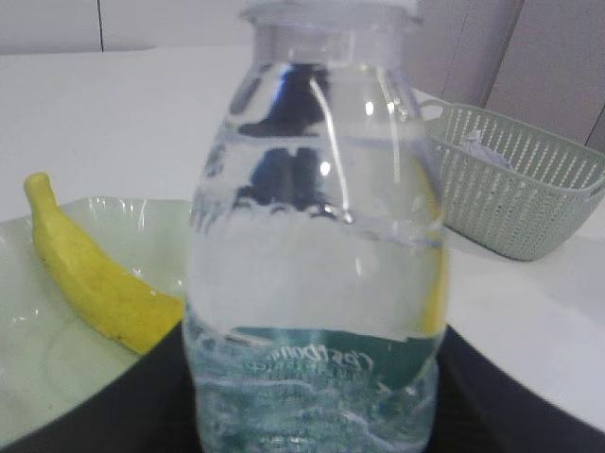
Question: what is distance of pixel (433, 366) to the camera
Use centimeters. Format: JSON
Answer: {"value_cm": 9.1}

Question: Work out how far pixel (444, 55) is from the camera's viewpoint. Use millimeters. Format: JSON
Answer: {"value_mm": 1587}

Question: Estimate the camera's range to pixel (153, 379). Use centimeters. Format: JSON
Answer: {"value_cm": 8.1}

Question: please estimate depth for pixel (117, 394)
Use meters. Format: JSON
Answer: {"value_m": 0.077}

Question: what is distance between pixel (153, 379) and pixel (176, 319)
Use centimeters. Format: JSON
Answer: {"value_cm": 21.8}

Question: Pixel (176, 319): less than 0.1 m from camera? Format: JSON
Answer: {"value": false}

